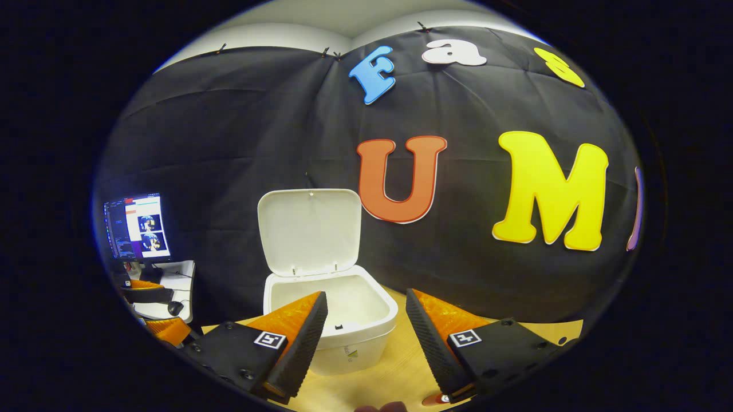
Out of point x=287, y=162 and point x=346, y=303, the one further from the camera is point x=287, y=162.
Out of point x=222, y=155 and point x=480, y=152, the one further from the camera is point x=222, y=155.
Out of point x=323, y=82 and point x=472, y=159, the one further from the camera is point x=323, y=82.
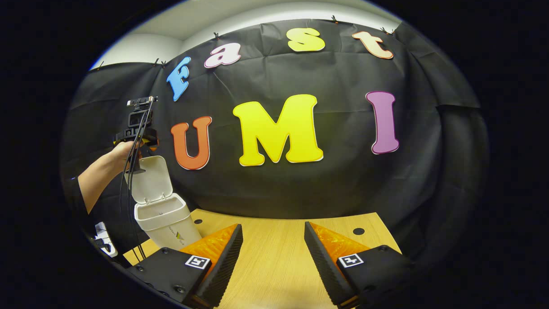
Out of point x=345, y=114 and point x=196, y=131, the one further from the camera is point x=196, y=131.
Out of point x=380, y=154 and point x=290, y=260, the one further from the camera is point x=380, y=154.
